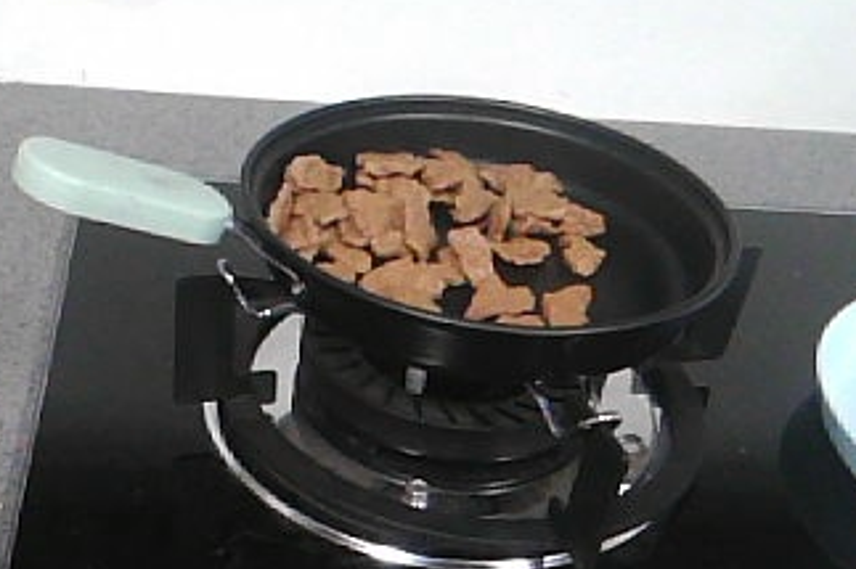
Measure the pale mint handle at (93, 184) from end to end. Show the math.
True span ≈ 6.3 cm
Endpoints: (14, 163), (229, 220)
Apparent span = √((229 - 14)² + (220 - 163)²) = 222 px
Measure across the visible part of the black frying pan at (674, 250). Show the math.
True span ≈ 21.7 cm
Endpoints: (21, 147), (730, 289)
Apparent span = √((730 - 21)² + (289 - 147)²) = 723 px
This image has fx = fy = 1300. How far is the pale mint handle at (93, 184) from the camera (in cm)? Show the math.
Distance = focal length × true span / apparent span = 1300 × 6.3 / 222 = 36.9 cm
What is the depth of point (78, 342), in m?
0.504
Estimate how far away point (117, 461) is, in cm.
45.0
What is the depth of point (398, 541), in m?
0.413
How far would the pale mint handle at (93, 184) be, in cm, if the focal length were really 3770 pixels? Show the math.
Distance = focal length × true span / apparent span = 3770 × 6.3 / 222 = 107.0 cm
